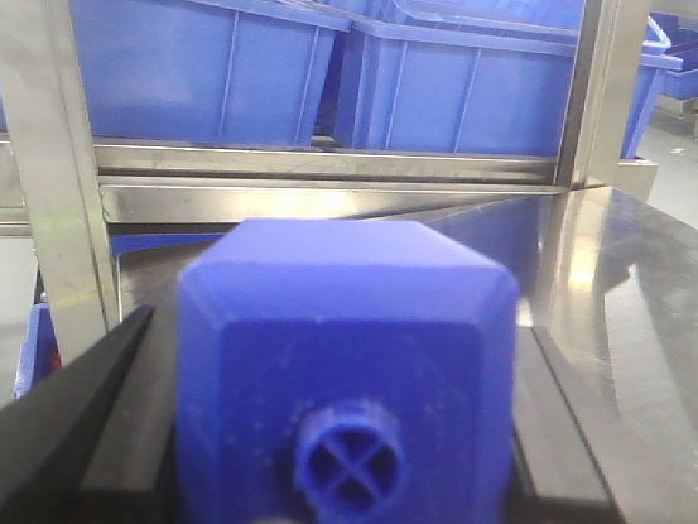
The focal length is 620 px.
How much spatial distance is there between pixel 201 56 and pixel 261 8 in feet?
0.275

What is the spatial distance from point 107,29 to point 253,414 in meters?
0.638

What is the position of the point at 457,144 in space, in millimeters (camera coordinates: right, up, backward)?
(137, 149, -787)

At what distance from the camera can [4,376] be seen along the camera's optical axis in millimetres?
1507

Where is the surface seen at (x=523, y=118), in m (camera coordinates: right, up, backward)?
(0.224, 0.186, -0.806)

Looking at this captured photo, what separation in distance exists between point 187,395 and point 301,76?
0.690m

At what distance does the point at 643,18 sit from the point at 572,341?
427mm

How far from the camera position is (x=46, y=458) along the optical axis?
2.58 inches

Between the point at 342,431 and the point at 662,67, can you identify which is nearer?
the point at 342,431

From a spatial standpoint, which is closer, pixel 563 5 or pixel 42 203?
pixel 42 203

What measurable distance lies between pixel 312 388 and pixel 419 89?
27.67 inches

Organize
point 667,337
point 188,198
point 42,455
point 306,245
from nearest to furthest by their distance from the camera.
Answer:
point 42,455, point 306,245, point 667,337, point 188,198

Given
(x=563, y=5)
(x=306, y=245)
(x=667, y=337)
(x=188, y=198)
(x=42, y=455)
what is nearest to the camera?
(x=42, y=455)

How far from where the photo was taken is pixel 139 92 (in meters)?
0.655

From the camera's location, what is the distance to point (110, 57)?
24.65 inches

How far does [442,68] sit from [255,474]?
71.5 cm

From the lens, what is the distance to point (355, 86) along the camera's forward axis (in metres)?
0.741

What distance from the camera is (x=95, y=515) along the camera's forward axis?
0.071 metres

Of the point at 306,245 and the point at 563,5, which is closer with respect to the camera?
the point at 306,245

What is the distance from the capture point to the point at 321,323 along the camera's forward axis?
0.071 metres

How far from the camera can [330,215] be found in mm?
686

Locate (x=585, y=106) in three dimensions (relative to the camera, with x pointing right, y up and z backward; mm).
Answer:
(281, 186, -750)

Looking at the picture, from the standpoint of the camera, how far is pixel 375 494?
0.238 feet
